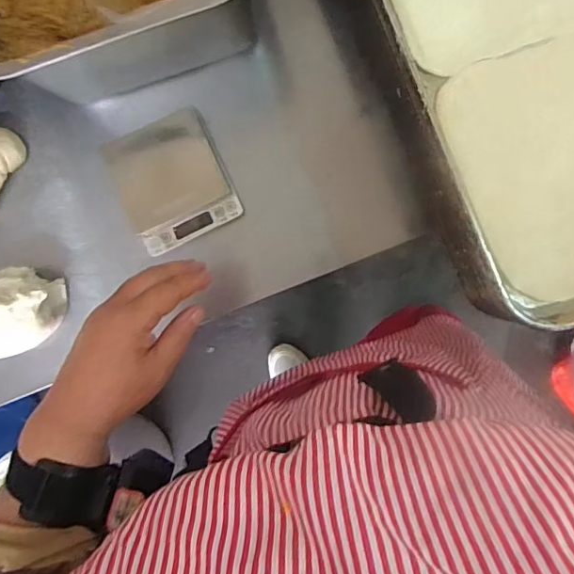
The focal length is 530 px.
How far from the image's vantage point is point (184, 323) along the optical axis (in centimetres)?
39.6

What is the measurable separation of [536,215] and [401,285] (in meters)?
0.87

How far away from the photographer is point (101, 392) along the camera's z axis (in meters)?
0.35

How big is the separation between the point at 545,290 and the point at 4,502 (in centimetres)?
40.2

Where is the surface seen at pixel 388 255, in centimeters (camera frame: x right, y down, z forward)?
(24.5, -9.0, 126.5)

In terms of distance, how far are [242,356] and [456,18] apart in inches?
39.89

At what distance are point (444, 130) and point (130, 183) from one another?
0.31 m

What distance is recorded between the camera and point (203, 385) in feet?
4.26

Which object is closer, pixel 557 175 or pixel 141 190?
pixel 557 175

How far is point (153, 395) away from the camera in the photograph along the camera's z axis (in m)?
0.38

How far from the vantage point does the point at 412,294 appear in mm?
1256

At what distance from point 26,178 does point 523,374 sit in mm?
1115

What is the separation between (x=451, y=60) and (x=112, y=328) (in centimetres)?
32.7

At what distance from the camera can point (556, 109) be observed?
15.57 inches

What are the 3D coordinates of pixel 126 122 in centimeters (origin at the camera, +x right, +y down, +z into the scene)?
(-18.0, -19.0, 57.4)

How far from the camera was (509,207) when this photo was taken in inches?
15.88

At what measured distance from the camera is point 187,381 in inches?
50.64

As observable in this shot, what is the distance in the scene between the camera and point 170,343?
1.264 ft

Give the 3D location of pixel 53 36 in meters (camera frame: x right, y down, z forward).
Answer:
(-0.222, -0.242, 0.476)
